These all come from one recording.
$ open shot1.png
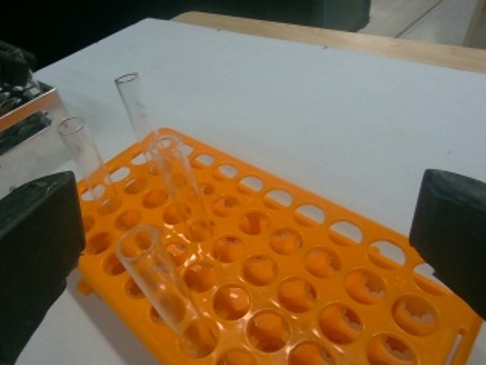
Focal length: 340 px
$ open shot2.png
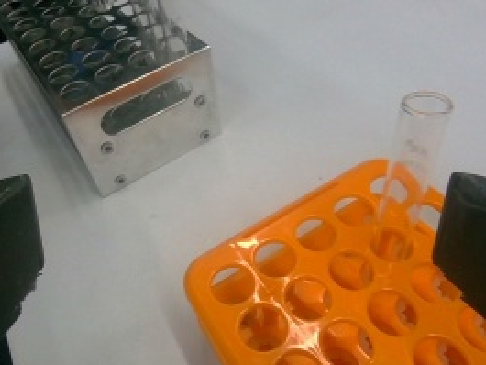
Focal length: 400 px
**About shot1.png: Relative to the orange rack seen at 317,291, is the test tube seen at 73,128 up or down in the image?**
up

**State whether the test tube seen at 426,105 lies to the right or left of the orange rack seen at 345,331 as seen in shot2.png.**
right

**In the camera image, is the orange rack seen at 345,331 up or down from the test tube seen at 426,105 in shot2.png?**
down

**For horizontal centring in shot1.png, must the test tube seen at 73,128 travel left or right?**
right

